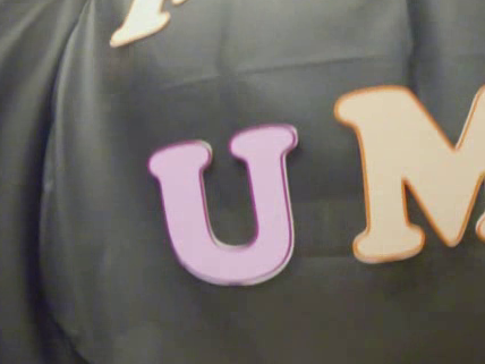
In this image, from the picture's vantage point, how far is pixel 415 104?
53.2 centimetres

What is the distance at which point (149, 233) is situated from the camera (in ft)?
2.329

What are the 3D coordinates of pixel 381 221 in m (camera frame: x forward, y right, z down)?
(0.542, 0.213, 0.069)

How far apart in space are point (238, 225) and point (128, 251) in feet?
0.844

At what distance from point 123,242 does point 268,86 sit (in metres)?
0.437

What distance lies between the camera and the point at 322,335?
56.8cm

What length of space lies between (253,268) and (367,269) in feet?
0.637

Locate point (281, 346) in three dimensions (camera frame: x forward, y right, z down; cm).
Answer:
(59.3, 5.2, 32.5)

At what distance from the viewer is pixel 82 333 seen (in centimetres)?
78.2

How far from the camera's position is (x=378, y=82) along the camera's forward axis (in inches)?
22.31

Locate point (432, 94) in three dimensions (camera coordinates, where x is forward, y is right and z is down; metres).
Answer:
(0.530, 0.288, -0.173)

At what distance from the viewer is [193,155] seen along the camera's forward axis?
0.680 m

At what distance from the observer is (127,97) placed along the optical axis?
0.776 m

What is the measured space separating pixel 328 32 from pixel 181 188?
40.8 cm

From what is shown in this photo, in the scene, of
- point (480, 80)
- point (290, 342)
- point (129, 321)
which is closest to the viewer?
point (480, 80)

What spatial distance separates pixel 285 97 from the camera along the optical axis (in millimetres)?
626

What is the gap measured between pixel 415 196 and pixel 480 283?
20.1 centimetres

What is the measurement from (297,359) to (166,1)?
0.929m

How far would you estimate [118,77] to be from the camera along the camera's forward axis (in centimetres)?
80.1

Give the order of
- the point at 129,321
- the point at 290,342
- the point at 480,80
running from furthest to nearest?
1. the point at 129,321
2. the point at 290,342
3. the point at 480,80

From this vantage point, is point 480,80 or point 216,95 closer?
point 480,80

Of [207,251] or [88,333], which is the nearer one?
[207,251]

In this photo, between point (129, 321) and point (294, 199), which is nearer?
point (294, 199)
